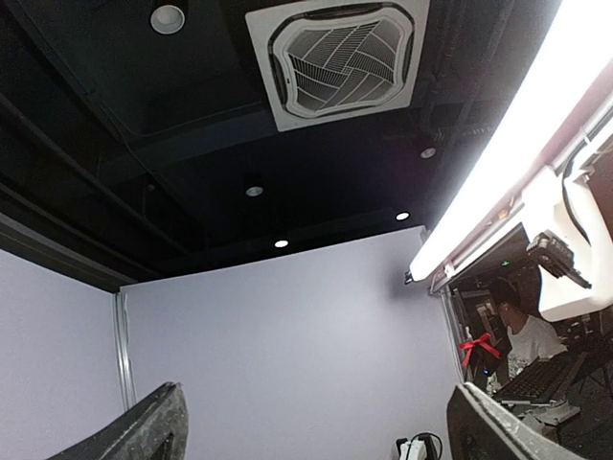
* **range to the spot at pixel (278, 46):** 1.43 metres
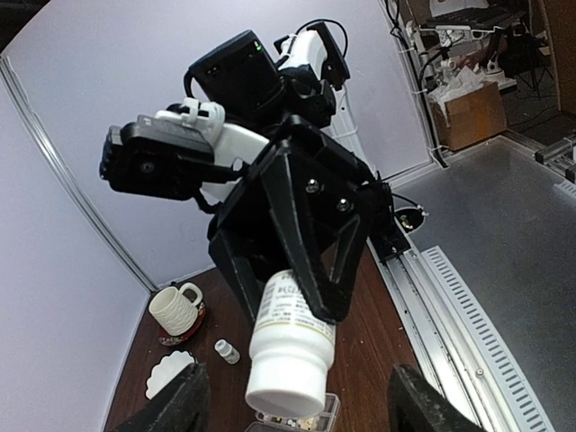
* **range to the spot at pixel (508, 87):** 0.97 metres
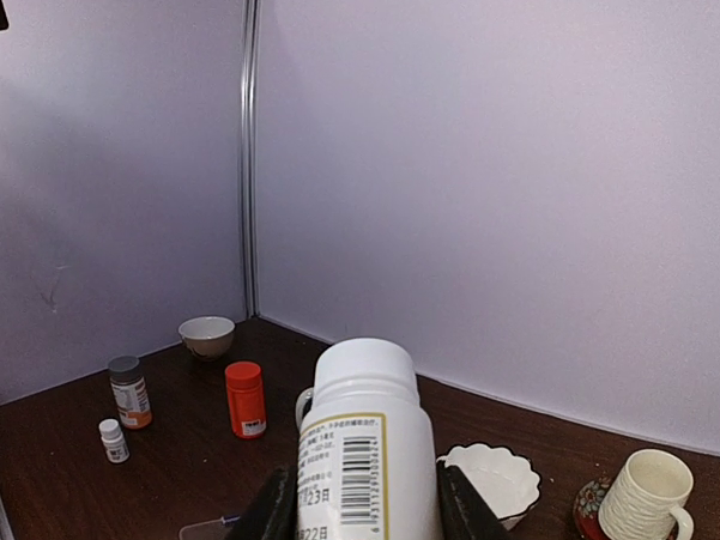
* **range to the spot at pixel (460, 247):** 0.70 metres
